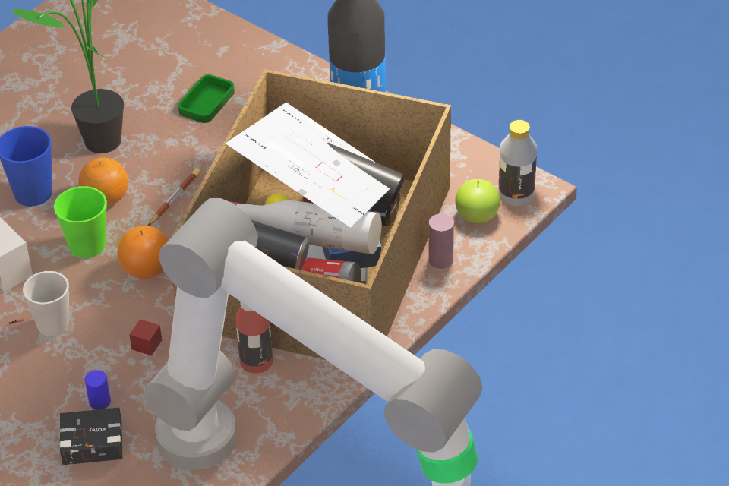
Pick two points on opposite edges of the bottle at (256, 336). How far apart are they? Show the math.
Real size ~ 4.6 cm
Opposite edges: (238, 338), (270, 335)
Size in pixels = sqrt((270 - 238)**2 + (338 - 335)**2) = 32 px
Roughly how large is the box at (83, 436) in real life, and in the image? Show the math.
Real size ~ 8.4 cm
Opposite edges: (60, 439), (121, 433)
Size in pixels = sqrt((121 - 60)**2 + (439 - 433)**2) = 61 px
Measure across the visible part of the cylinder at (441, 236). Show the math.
Real size ~ 8.7 cm
Opposite edges: (441, 213), (441, 268)
Size in pixels = 268 - 213 = 55 px
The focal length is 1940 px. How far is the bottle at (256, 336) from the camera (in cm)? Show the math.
Depth = focal length * real size / size in pixels = 1940 * 4.6 / 32 = 278.9 cm
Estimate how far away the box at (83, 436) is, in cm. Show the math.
Depth = focal length * real size / size in pixels = 1940 * 8.4 / 61 = 267.1 cm
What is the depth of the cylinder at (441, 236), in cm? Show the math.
Depth = focal length * real size / size in pixels = 1940 * 8.7 / 55 = 306.9 cm
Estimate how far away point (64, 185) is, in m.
3.062
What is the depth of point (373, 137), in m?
3.010
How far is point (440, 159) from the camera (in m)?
2.930
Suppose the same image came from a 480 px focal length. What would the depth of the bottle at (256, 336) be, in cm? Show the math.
Depth = focal length * real size / size in pixels = 480 * 4.6 / 32 = 69.0 cm
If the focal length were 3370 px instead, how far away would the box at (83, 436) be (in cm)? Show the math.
Depth = focal length * real size / size in pixels = 3370 * 8.4 / 61 = 464.1 cm
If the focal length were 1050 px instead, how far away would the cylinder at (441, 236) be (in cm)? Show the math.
Depth = focal length * real size / size in pixels = 1050 * 8.7 / 55 = 166.1 cm
